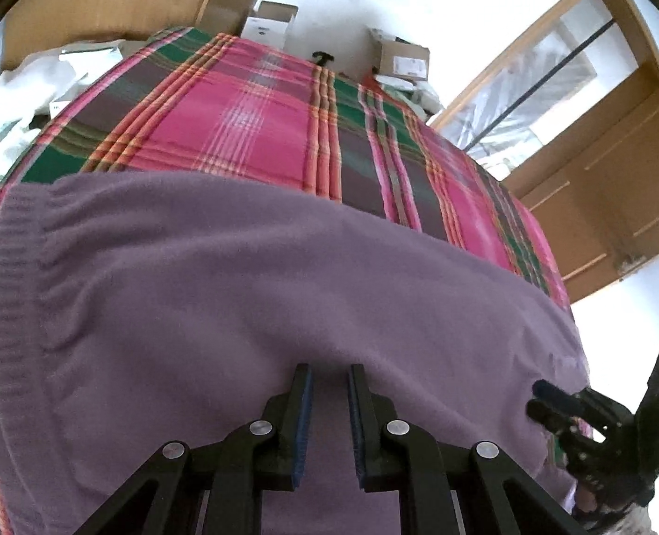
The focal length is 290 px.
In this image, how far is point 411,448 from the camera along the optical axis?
6.2 cm

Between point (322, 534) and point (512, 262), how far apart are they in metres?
0.357

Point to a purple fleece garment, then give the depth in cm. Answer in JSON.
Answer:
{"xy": [241, 280], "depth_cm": 11.9}

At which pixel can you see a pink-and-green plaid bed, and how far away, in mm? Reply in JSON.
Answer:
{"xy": [251, 116], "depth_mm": 205}

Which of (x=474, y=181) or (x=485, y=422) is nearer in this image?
(x=485, y=422)

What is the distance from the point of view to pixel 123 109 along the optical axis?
14.7 centimetres

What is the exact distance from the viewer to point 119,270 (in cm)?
9.3

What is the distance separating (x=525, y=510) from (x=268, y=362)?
0.104m

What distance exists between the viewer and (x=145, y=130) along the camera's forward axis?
0.488ft

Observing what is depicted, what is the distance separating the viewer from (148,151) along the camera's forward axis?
0.143m

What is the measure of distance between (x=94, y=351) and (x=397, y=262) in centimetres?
17.0

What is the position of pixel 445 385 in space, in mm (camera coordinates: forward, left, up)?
(159, -73, -72)

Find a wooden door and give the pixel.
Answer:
(615, 186)

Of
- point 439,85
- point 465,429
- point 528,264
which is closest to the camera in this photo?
point 465,429

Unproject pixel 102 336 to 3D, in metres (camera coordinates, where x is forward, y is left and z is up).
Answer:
(0.081, 0.085, -0.023)

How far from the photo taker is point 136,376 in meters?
0.082

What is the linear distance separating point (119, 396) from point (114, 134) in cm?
16.2

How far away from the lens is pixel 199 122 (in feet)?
0.574

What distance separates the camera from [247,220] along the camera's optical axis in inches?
5.26

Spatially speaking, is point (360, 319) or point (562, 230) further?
point (562, 230)
